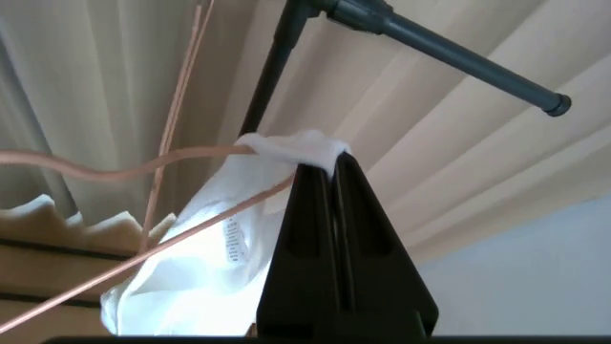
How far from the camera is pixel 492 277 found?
1.081 meters

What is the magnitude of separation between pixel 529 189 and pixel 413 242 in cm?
48.1

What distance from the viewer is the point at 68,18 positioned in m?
0.515

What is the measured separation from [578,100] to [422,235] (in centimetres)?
71.2

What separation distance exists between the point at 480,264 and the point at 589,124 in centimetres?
64.4

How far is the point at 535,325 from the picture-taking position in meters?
0.921

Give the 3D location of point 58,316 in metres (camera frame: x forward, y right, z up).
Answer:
(1.001, -0.799, -0.465)

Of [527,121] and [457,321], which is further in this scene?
[457,321]

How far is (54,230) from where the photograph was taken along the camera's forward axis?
111.9cm

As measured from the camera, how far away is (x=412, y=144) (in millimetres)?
733

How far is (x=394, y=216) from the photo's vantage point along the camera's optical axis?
3.460 feet

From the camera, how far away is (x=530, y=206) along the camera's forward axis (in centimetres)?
95.1

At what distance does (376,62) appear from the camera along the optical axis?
0.546m

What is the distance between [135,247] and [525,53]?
1322 mm

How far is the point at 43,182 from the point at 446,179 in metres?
1.199

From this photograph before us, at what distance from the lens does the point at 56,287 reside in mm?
1037

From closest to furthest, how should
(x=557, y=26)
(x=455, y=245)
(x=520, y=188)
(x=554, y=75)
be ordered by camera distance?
(x=557, y=26), (x=554, y=75), (x=520, y=188), (x=455, y=245)

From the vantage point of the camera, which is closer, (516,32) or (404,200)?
(516,32)

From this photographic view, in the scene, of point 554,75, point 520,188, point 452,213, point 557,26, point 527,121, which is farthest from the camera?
point 452,213

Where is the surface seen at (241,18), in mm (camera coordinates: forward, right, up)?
(493, -101, 247)

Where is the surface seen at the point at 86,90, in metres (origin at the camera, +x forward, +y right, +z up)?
(0.652, -0.461, 0.177)

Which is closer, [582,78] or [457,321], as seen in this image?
[582,78]

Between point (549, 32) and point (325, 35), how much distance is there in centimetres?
35.5
